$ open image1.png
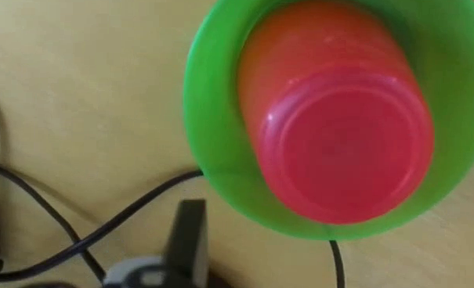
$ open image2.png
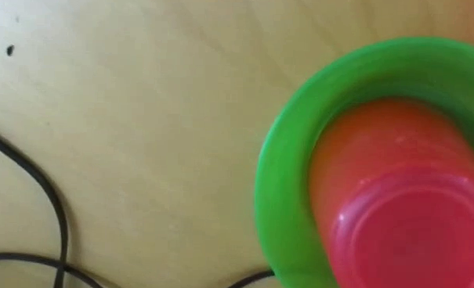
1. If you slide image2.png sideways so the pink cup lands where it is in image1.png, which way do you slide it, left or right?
left
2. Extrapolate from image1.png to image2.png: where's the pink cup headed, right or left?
right
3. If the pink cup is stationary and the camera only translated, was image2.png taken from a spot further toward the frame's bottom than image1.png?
no
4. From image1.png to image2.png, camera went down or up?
up
